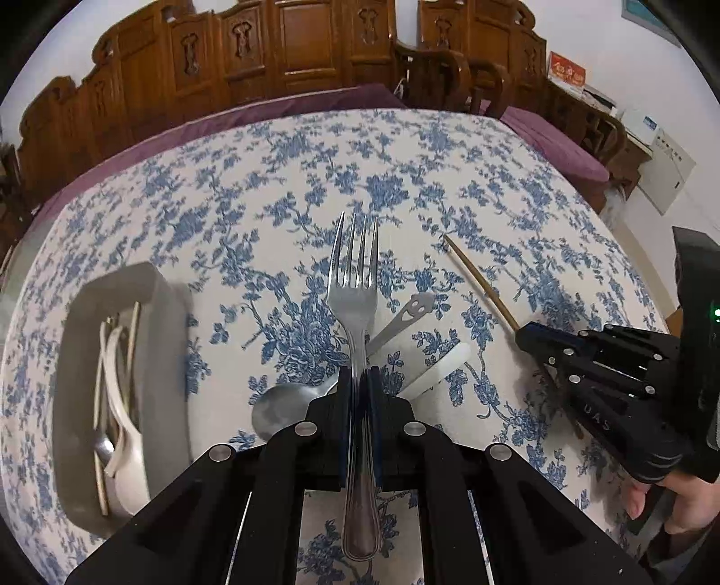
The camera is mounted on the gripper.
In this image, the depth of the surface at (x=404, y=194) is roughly 29 centimeters.
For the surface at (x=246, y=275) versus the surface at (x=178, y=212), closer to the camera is the surface at (x=246, y=275).
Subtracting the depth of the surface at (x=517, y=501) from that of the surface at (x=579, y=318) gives 17 centimeters.
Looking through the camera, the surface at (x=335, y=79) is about 80 centimeters away.
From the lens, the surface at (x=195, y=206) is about 28 centimeters away.
